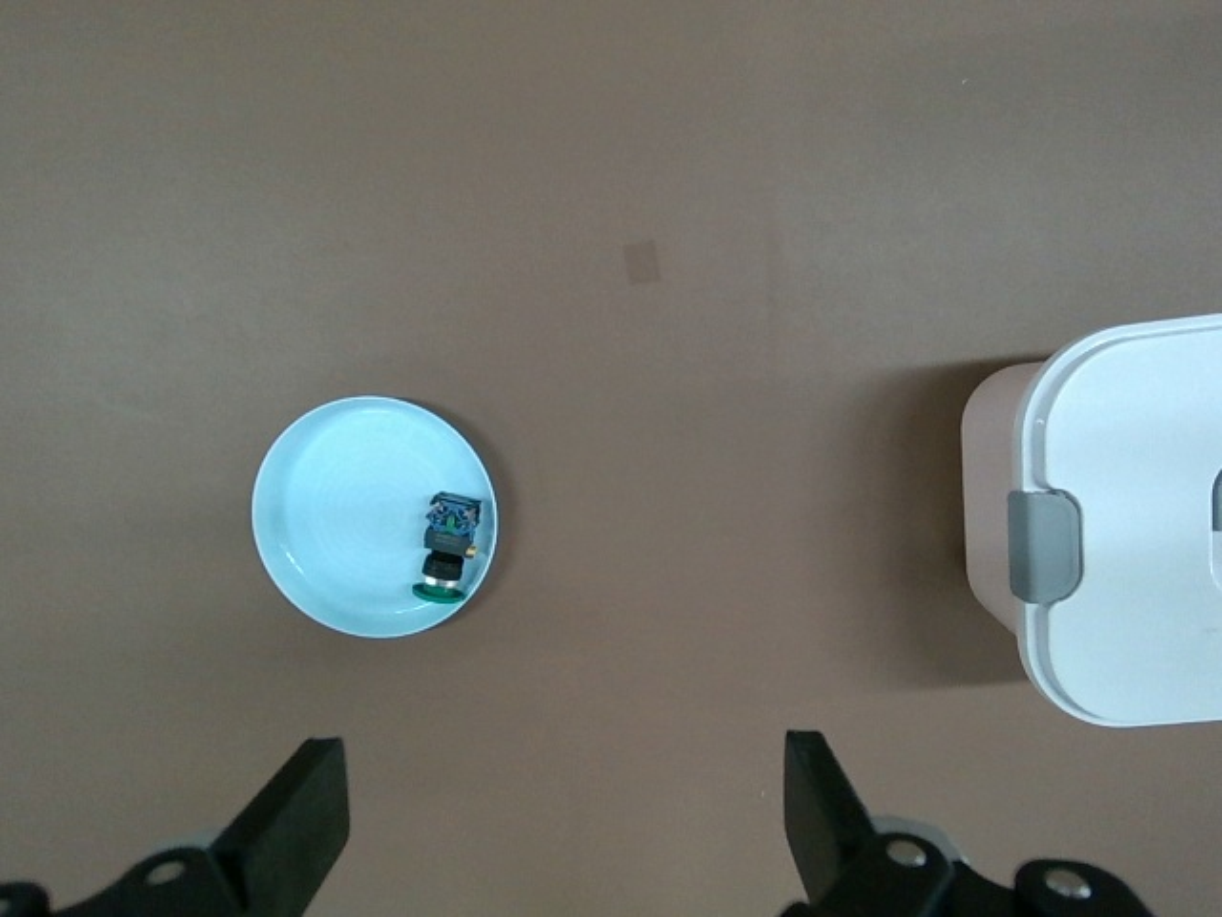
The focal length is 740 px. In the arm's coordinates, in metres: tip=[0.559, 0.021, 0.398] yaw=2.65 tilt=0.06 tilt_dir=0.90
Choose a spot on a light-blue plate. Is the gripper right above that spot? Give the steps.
Light-blue plate: at (350, 478)
Spot straight below the gripper: (609, 469)
Offset right in the picture ≈ -0.199 m
Offset up in the picture ≈ -0.002 m
Picture right, in the arm's axes = (cos(yaw), sin(yaw)) = (cos(2.65), sin(2.65)) = (-0.882, 0.472)
Picture up, in the arm's axes = (-sin(yaw), cos(yaw)) = (-0.472, -0.882)
Move = offset right · picture right + offset up · picture up = -0.199 · (-0.882, 0.472) + (-0.002) · (-0.472, -0.882) = (0.176, -0.092) m
Target = tip + move = (0.559, 0.021) + (0.176, -0.092) = (0.735, -0.071) m
Length of the move = √(0.176² + (-0.092)²) = 0.199 m
Lined up (within 0.02 m)? 0.199 ≥ 0.02, so no
